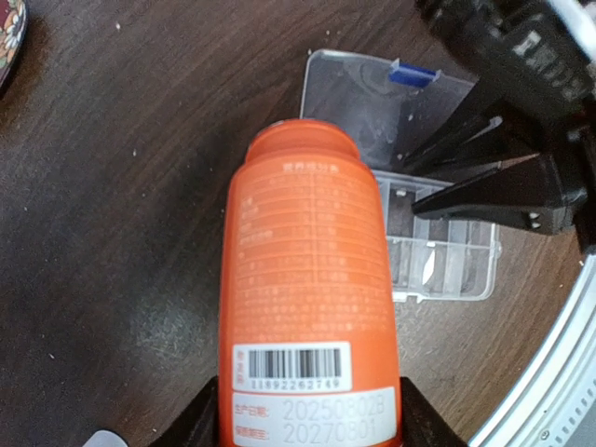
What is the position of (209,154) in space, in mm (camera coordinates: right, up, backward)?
(-57, 47, -178)

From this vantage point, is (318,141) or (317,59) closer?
(318,141)

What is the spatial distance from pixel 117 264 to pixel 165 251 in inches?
1.37

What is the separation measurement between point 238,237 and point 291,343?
0.031 m

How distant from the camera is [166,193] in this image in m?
0.175

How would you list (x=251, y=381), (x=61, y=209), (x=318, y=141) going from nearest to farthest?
(x=251, y=381)
(x=318, y=141)
(x=61, y=209)

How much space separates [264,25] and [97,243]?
0.183 metres

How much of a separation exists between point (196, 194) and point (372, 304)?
0.137 m

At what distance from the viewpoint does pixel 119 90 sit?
17.4 cm

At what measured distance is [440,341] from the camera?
18.4 cm

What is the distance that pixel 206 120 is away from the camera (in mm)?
178

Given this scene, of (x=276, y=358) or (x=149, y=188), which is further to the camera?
(x=149, y=188)

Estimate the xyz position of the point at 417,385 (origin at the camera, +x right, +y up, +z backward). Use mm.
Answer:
(74, -100, -182)

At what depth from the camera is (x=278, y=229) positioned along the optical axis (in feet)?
0.247

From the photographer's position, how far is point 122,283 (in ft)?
0.563

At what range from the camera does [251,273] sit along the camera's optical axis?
7.4cm

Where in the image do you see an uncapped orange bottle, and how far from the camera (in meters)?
(312,280), 0.070 meters

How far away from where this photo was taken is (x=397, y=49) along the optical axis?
0.614 ft
